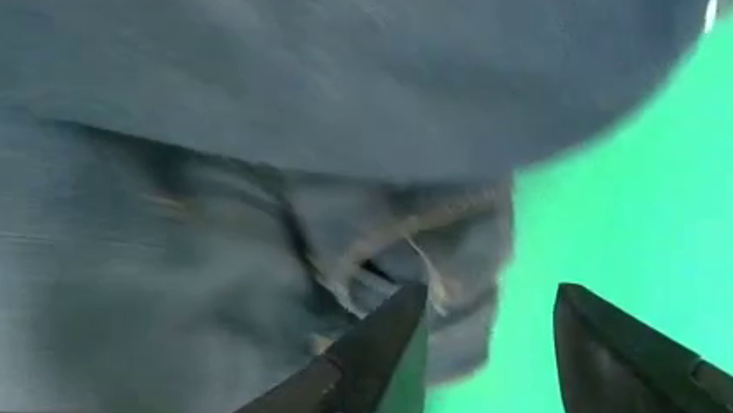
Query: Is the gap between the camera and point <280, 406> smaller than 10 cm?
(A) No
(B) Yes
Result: B
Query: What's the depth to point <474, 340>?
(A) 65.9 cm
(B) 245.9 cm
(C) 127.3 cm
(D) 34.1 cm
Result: D
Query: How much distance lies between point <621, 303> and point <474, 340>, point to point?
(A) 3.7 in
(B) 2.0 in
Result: A
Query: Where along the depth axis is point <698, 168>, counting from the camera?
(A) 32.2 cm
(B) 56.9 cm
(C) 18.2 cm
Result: A
